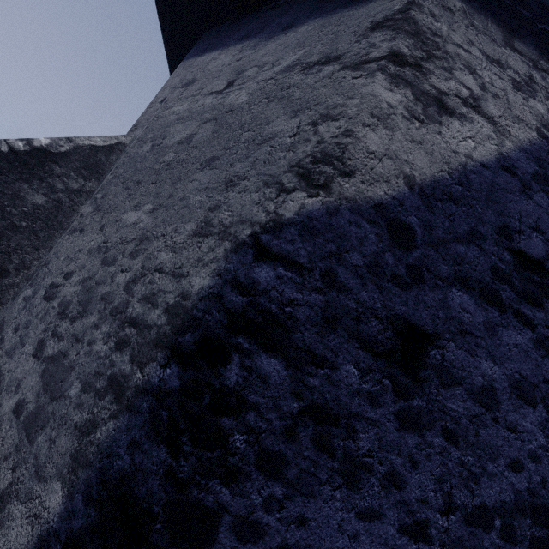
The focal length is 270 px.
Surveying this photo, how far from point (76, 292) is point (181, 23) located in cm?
436

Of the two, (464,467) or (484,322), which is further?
(484,322)

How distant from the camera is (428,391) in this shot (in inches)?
61.1

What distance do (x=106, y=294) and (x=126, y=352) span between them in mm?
639

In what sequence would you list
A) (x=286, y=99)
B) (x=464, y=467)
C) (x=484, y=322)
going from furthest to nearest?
(x=286, y=99), (x=484, y=322), (x=464, y=467)

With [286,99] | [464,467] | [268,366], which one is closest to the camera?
[268,366]

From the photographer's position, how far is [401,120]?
1874mm

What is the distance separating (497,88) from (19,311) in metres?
4.63

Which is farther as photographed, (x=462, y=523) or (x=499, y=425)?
(x=499, y=425)

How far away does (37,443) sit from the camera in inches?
69.1

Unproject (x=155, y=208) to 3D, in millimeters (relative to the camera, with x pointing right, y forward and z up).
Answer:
(-1056, 2439, 591)

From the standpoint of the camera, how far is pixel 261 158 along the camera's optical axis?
2.07 meters

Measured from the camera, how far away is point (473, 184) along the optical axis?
189 centimetres

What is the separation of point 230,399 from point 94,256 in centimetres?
203

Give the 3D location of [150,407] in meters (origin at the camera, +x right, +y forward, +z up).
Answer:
(-0.67, 1.49, -0.72)

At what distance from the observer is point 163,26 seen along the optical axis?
425 centimetres

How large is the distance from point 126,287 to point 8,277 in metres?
1.91

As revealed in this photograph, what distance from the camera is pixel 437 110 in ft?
6.41

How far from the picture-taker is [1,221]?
2.92 meters

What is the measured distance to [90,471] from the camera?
4.83 feet

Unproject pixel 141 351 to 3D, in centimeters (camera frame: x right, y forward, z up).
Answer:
(-83, 171, -48)

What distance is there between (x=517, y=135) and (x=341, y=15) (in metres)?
1.86
